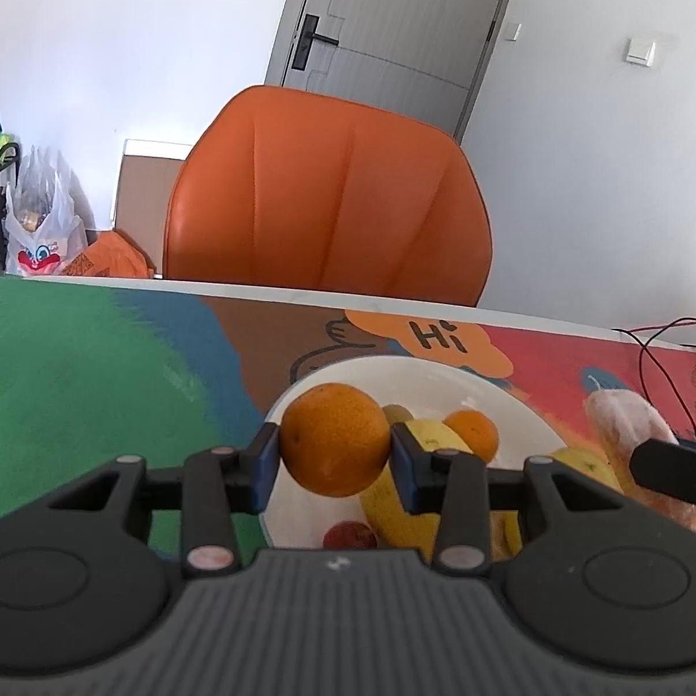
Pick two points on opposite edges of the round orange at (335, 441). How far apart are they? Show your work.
Real size ~ 3.7 cm
Opposite edges: (335, 383), (335, 497)
Apparent size = 497 - 383 = 114 px
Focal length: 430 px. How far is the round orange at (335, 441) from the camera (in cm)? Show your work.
Distance = focal length * real size / apparent size = 430 * 3.7 / 114 = 14.0 cm
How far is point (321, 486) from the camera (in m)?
0.129
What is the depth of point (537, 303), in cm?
125.6
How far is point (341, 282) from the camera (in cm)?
66.1
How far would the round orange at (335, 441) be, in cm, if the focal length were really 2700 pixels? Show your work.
Distance = focal length * real size / apparent size = 2700 * 3.7 / 114 = 87.6 cm
